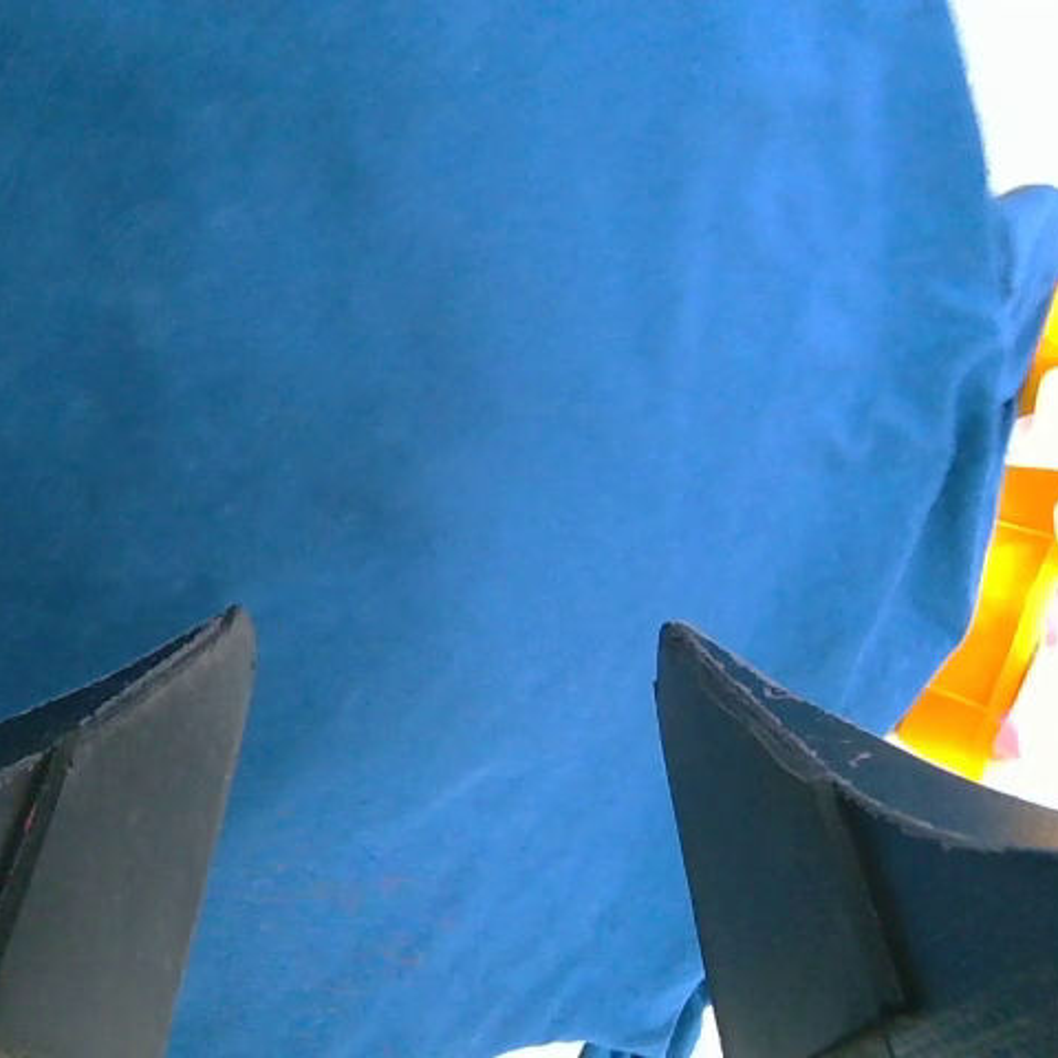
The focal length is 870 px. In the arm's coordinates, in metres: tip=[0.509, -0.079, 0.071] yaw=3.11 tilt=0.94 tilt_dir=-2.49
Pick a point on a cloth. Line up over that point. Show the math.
Cloth: pixel (481, 340)
Spot straight below the gripper: (282, 559)
Offset right in the picture ~ 0.058 m
Offset up in the picture ~ 0.041 m
Picture right, in the arm's axes = (cos(yaw), sin(yaw)) = (cos(3.11), sin(3.11)) = (-1.000, 0.032)
Picture up, in the arm's axes = (-sin(yaw), cos(yaw)) = (-0.032, -1.000)
Move = offset right * picture right + offset up * picture up = 0.058 * (-1.000, 0.032) + 0.041 * (-0.032, -1.000) = (-0.059, -0.039) m
Target = tip + move = (0.509, -0.079) + (-0.059, -0.039) = (0.450, -0.118) m
Length of the move = sqrt((-0.059)**2 + (-0.039)**2) = 0.071 m
Lined up to begin with (within 0.02 m)? 0.071 >= 0.02, so no
